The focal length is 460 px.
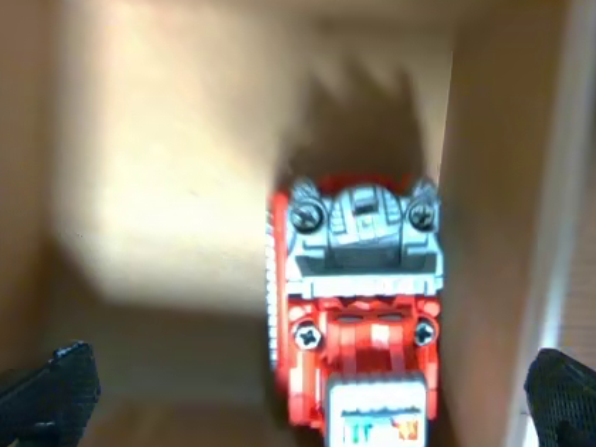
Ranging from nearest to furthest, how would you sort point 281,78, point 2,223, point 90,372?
point 90,372 → point 2,223 → point 281,78

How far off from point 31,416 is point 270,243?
0.11 meters

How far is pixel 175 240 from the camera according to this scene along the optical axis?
221mm

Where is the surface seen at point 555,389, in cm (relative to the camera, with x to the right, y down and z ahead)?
(4.8, 3.1, 8.5)

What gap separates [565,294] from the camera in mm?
228

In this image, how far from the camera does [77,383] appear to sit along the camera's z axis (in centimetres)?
9.1

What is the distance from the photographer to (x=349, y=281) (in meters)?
0.16

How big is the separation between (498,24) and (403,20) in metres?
0.04

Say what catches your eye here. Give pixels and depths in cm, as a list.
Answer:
- red toy car (355, 344): 16.0 cm

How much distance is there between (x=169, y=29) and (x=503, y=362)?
0.19 metres

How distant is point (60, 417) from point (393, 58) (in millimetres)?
189

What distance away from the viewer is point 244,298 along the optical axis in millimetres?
225

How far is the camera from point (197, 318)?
225mm

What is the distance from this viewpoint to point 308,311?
0.16 meters

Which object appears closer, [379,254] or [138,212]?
[379,254]

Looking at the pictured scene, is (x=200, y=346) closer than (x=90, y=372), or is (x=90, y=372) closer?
(x=90, y=372)

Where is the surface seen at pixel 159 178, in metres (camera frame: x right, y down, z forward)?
(-0.065, -0.021, 0.217)

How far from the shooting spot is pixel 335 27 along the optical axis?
0.668 ft
